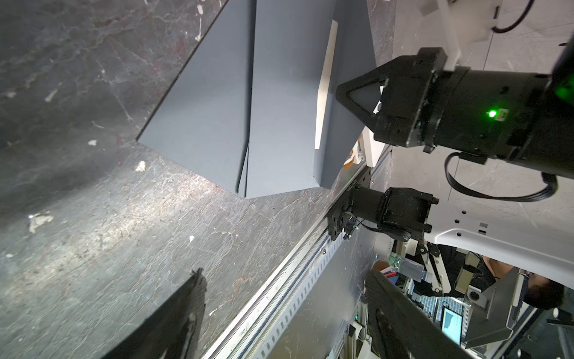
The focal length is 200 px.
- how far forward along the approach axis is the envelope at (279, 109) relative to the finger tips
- 167 millimetres ahead.
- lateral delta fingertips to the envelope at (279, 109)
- That's 8 millimetres left.
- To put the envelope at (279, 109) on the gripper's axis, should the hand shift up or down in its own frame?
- Move the gripper up.
